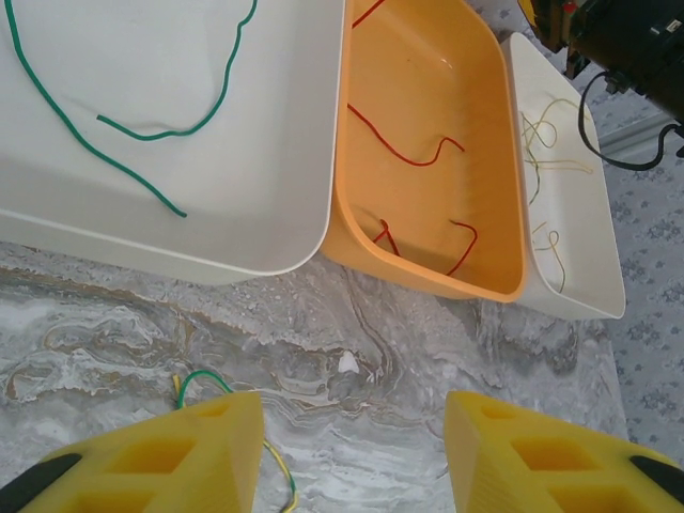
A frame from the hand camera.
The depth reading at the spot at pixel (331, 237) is 308 millimetres.
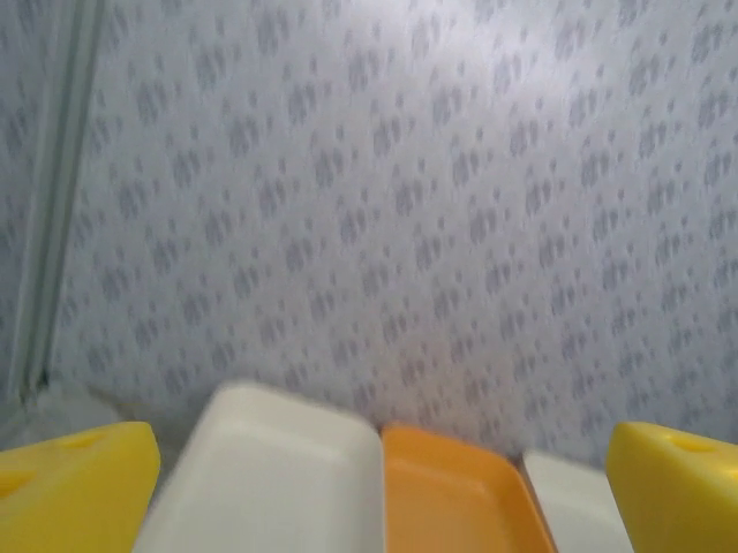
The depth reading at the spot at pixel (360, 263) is 649 millimetres.
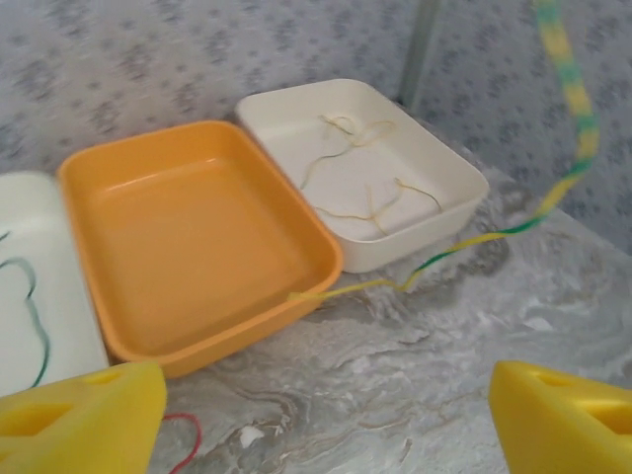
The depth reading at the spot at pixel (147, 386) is 87 millimetres.
